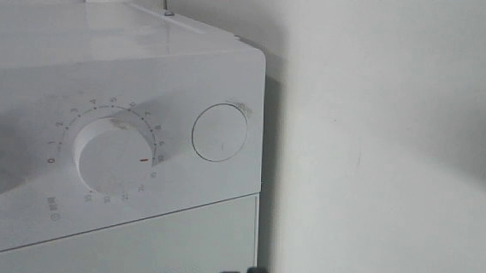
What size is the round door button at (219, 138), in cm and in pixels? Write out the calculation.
Real span ~ 3.4 cm
Edge pixels: (219, 104), (219, 161)
Span in pixels = 161 - 104 = 57 px
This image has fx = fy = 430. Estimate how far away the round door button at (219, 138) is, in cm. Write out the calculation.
Depth = focal length * real span / span in pixels = 430 * 3.4 / 57 = 25.6 cm
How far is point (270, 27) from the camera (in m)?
0.263
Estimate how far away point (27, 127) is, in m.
0.202
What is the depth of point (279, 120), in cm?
27.4
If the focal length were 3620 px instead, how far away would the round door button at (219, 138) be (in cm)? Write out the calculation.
Depth = focal length * real span / span in pixels = 3620 * 3.4 / 57 = 215.9 cm
